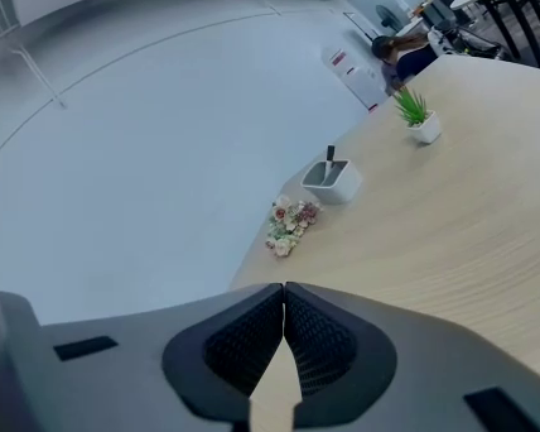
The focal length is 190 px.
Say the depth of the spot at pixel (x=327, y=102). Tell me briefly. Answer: 5 feet, roughly.
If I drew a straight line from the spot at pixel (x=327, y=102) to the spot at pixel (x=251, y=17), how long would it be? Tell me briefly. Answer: Around 5 feet.
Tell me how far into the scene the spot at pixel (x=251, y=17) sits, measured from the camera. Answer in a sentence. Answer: The camera is 5 feet from the spot at pixel (x=251, y=17).
